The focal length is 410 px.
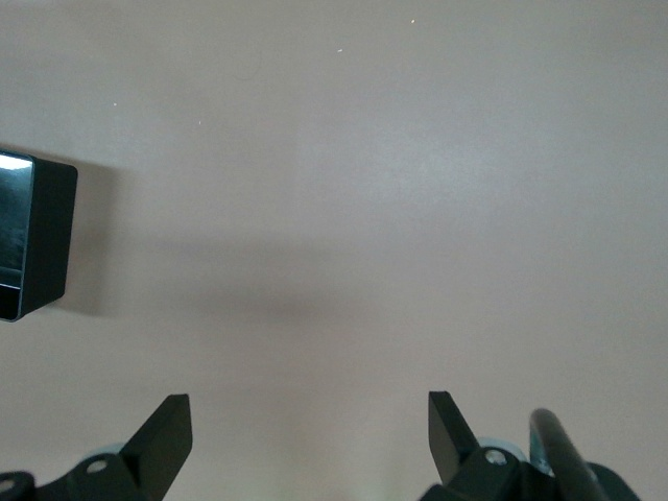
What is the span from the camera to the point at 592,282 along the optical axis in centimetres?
62.6

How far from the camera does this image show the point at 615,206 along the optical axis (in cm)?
60.7

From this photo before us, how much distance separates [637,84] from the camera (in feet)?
1.904

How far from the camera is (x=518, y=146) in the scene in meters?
0.604

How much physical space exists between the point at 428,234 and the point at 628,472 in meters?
0.525

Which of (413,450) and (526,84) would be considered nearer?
(526,84)

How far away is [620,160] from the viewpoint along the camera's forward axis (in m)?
0.597

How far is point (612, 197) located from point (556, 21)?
0.271 meters

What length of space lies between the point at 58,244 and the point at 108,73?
27.9cm

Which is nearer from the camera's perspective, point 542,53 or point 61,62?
point 542,53

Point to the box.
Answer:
[37, 235]

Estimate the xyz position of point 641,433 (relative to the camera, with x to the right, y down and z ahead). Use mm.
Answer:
(500, 298, 657)

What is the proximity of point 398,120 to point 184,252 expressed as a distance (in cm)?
39.9

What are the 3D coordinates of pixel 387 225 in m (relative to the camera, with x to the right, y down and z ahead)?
(0.080, -0.041, 0.633)

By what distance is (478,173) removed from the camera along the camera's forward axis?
613mm

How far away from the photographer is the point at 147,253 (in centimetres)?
66.4

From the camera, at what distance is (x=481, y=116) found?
60.0 cm
